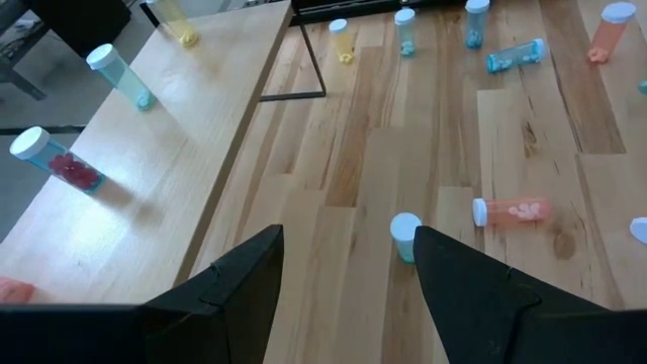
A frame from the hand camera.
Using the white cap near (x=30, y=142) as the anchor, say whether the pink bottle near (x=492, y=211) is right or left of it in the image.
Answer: right
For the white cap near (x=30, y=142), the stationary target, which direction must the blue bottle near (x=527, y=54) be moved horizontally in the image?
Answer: left
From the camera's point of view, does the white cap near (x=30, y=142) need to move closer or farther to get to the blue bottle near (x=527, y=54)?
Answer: farther
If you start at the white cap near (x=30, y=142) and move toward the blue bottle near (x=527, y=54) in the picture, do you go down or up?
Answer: up
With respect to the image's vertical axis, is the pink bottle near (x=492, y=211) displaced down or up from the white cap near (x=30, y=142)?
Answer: down
